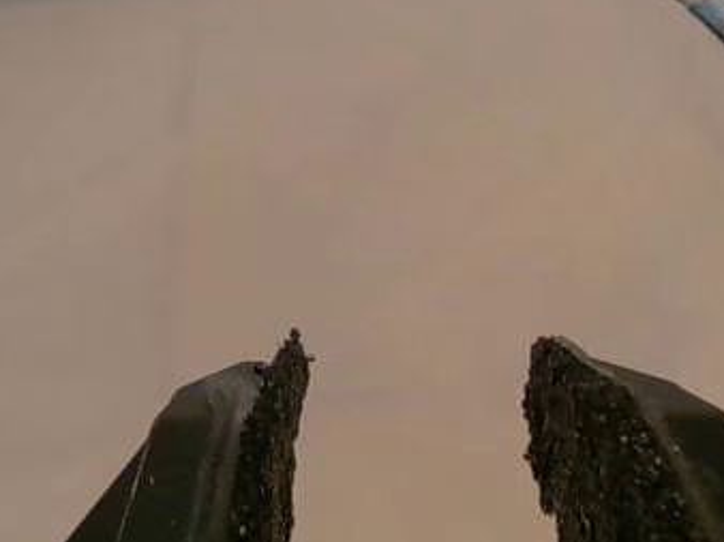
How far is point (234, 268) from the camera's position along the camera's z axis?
0.400 m

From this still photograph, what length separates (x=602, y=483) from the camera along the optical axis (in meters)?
0.083

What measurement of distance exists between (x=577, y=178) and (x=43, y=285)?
26.0cm

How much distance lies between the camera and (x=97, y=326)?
37.4 centimetres

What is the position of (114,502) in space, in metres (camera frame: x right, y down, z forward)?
(-0.021, 0.019, 0.071)

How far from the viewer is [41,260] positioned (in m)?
0.426

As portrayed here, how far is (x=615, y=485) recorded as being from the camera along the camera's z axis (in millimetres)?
79

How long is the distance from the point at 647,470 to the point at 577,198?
1.161ft

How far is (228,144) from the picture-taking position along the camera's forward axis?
0.512 meters

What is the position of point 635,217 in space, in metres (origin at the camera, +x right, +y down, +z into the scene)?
(0.121, -0.023, 0.395)

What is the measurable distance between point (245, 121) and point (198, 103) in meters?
0.054

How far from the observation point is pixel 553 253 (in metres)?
0.380

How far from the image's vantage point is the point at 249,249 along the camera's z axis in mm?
412

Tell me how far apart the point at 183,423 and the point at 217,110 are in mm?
500

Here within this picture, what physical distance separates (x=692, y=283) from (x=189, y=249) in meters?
0.225

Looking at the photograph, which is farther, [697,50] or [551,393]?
[697,50]

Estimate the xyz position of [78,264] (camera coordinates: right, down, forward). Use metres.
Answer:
(-0.137, -0.003, 0.419)

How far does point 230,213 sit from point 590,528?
0.374 metres

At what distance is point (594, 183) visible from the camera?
0.424 m
